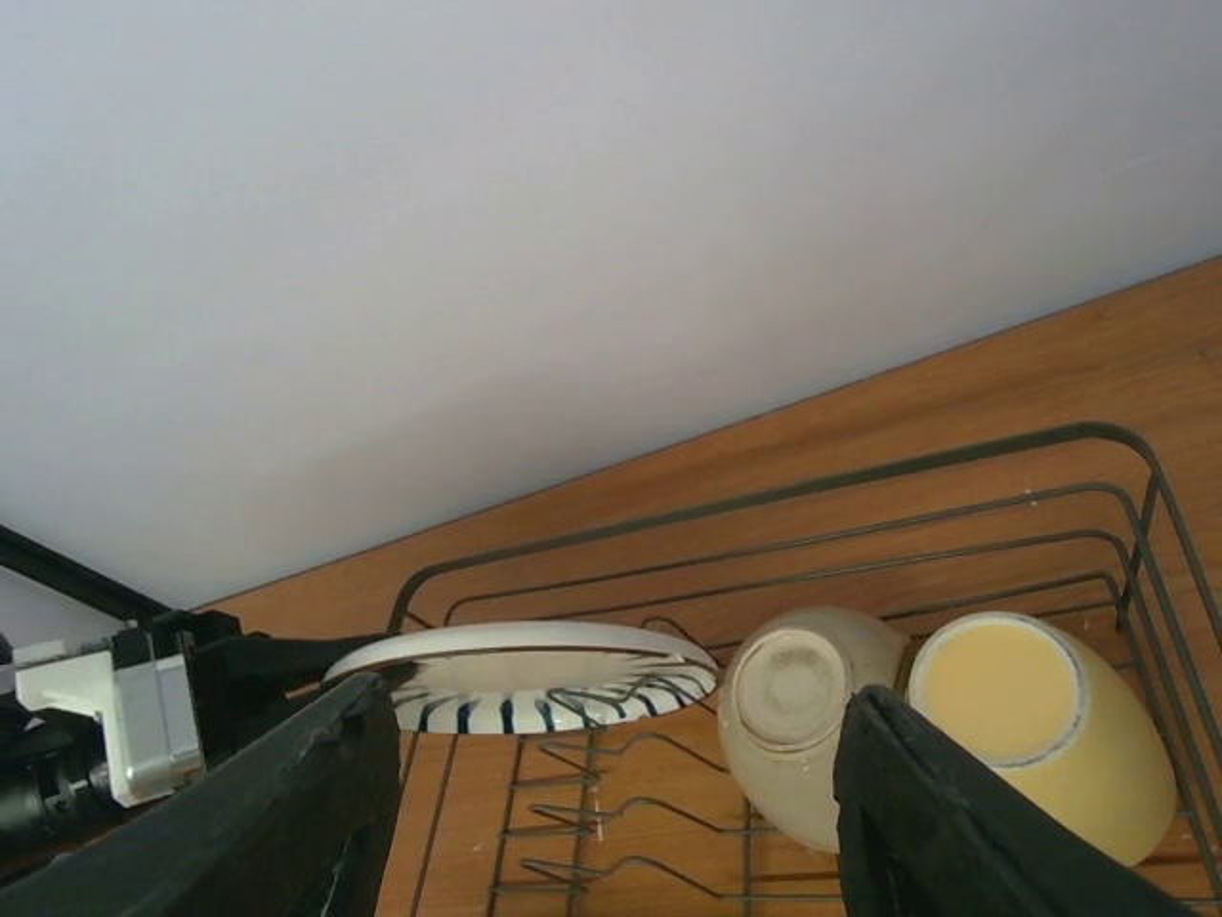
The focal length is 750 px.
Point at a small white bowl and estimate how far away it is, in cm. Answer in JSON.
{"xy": [795, 673], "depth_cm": 34.5}
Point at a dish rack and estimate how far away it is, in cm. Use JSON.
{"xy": [625, 820], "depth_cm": 43.8}
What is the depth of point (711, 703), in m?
0.451
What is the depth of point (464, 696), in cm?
35.3
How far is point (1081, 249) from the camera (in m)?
0.448
